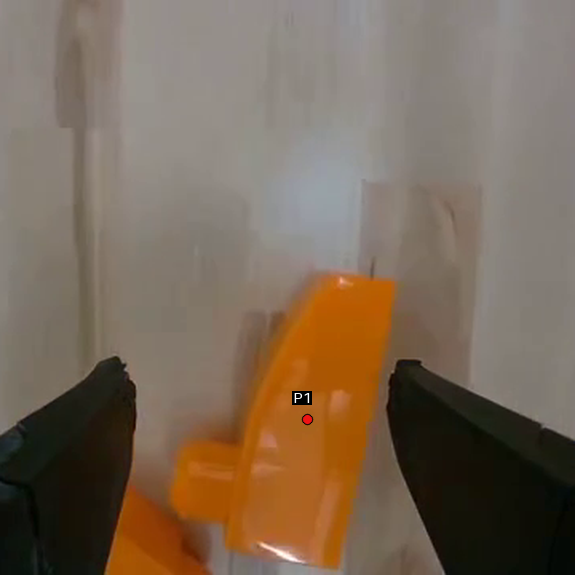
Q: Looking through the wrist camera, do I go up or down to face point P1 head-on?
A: down
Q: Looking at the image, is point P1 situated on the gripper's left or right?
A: right
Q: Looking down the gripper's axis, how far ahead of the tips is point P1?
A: approximately 4 cm
